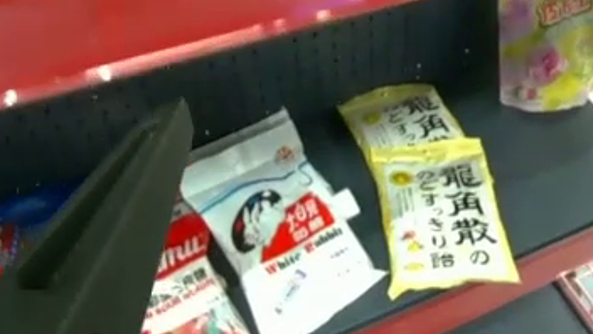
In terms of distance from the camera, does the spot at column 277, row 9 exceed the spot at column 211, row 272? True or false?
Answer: false
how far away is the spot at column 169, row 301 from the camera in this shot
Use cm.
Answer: 54.4
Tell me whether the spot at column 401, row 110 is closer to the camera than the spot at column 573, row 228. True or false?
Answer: false
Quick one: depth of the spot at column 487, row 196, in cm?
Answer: 59.3
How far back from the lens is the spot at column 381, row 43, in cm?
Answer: 69.0
